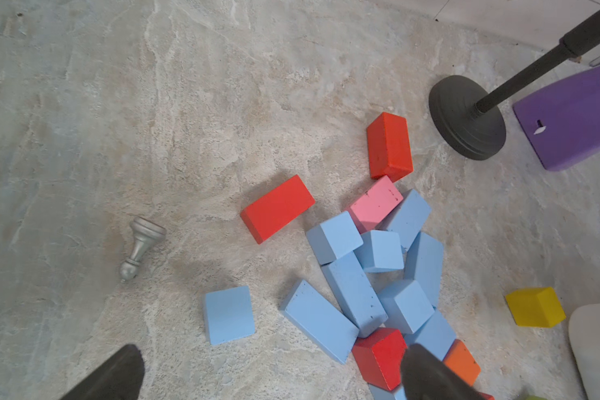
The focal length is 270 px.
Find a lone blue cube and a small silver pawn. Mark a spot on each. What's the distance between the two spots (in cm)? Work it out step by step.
Lone blue cube: at (229, 315), depth ~ 17.1 cm
Small silver pawn: at (140, 252), depth ~ 18.5 cm
Offset in the image plane ~ 7.1 cm
Depth offset = 18.5 - 17.1 = 1.4 cm
Distance = sqrt(offset in the image plane**2 + depth offset**2) = sqrt(7.1**2 + 1.4**2) = 7.2 cm
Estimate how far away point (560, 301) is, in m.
0.306
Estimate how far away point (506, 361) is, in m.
0.259
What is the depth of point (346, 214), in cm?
22.1
